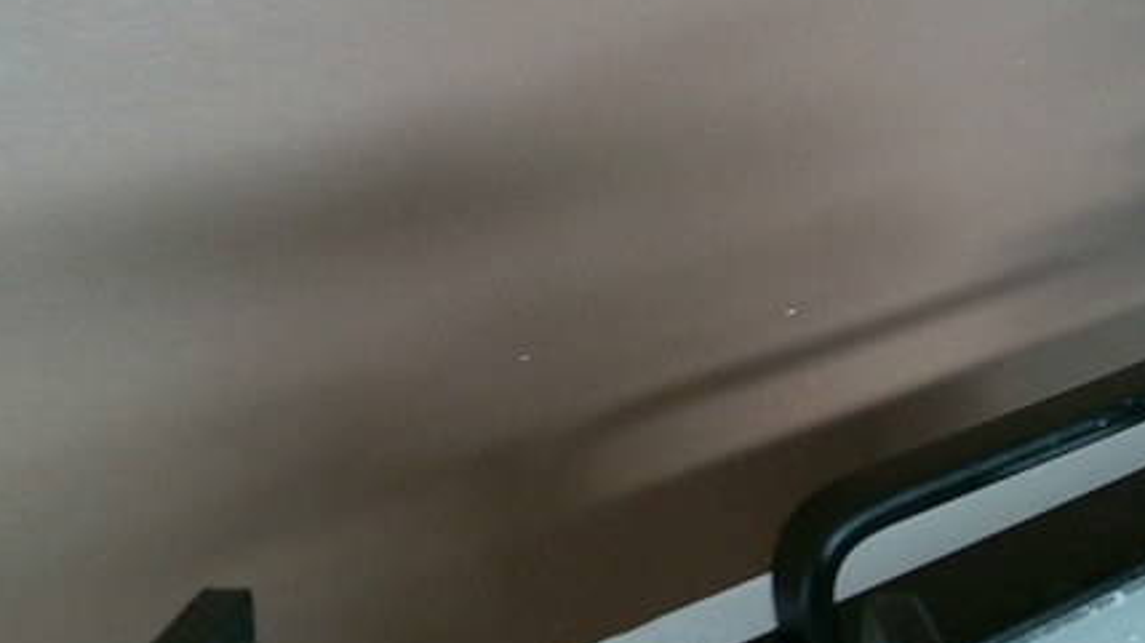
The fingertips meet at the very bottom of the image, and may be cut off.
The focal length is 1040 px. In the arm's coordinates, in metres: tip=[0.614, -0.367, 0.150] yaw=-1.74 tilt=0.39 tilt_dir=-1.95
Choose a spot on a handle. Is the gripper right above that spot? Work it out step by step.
Handle: at (906, 486)
Spot straight below the gripper: (392, 352)
Error right in the image ≈ 0.077 m
Error up in the image ≈ 0.001 m
Image right, in the arm's axes = (cos(yaw), sin(yaw)) = (cos(-1.74), sin(-1.74)) = (-0.168, -0.986)
Image up, in the arm's axes = (-sin(yaw), cos(yaw)) = (0.986, -0.168)
Move = error right × image right + error up × image up = 0.077 × (-0.168, -0.986) + 0.001 × (0.986, -0.168) = (-0.012, -0.076) m
New position = tip + move = (0.614, -0.367) + (-0.012, -0.076) = (0.602, -0.443) m
Length of the move = √((-0.012)² + (-0.076)²) = 0.077 m
Lined up (within 0.02 m)? 0.077 ≥ 0.02, so no
